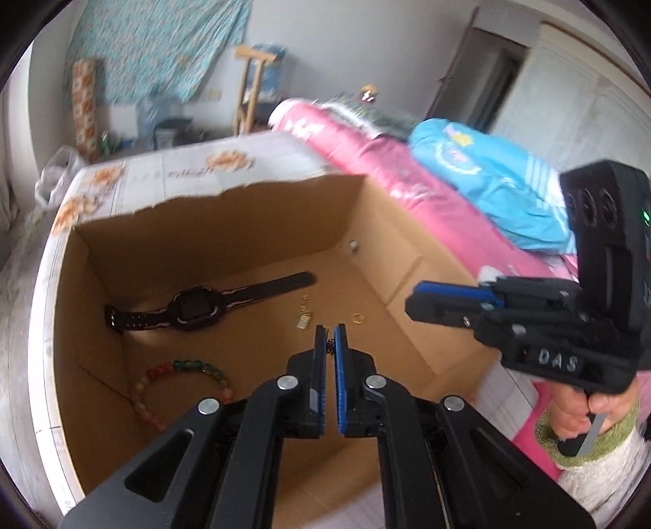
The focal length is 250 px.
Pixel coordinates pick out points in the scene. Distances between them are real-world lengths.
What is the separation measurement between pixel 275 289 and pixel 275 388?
0.195 meters

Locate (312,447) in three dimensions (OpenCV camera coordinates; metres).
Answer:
(-0.011, 0.149, 0.178)

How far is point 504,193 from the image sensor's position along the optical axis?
50.8 cm

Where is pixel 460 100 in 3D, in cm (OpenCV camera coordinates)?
(163.8, -211.5, 216.4)

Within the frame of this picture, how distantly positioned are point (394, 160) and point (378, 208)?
40.4 centimetres

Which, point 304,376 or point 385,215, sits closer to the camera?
point 304,376

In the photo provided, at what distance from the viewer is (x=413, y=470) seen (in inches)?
1.70

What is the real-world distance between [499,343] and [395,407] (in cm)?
7.0

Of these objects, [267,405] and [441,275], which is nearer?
[267,405]

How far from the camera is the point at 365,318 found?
278 mm

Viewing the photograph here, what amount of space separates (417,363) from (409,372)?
1.8cm

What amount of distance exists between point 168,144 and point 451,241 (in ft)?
5.199

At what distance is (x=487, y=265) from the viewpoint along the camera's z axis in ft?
1.219

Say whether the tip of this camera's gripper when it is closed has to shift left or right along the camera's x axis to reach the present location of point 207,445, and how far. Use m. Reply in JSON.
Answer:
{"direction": "left", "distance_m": 0.032}

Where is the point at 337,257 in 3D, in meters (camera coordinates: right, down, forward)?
(0.015, -0.021, 0.319)

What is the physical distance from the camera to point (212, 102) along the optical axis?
1439 millimetres

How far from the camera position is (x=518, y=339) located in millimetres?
88

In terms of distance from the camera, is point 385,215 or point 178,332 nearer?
point 178,332

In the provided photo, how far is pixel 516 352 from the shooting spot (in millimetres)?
86

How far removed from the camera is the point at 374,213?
264 mm

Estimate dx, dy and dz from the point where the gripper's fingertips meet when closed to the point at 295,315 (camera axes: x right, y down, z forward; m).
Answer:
(-0.031, 0.008, 0.125)

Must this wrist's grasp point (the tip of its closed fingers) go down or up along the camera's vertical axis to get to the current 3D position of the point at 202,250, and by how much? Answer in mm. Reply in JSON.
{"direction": "up", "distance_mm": 56}

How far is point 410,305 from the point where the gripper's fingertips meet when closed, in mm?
54

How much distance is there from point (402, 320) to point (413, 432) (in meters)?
0.228

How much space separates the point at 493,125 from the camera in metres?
1.909

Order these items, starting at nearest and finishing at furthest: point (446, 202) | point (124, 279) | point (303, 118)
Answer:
point (124, 279) → point (446, 202) → point (303, 118)

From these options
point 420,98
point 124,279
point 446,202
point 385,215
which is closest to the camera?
point 124,279
